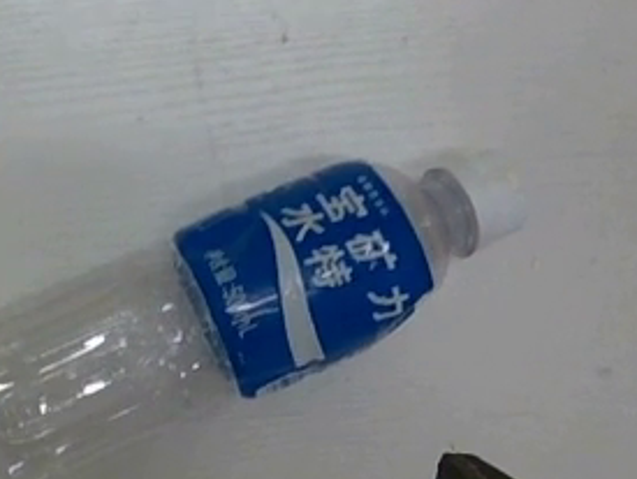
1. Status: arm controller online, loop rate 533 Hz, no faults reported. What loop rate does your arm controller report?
My arm controller reports a loop rate of 533 Hz.
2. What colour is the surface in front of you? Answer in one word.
White
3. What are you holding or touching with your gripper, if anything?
I don't appear to be holding or touching anything.
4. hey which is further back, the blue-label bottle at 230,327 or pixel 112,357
pixel 112,357
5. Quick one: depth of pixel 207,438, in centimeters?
33.8 cm
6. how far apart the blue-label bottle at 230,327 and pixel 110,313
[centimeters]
7.3 cm
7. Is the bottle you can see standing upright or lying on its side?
The bottle is lying on its side.
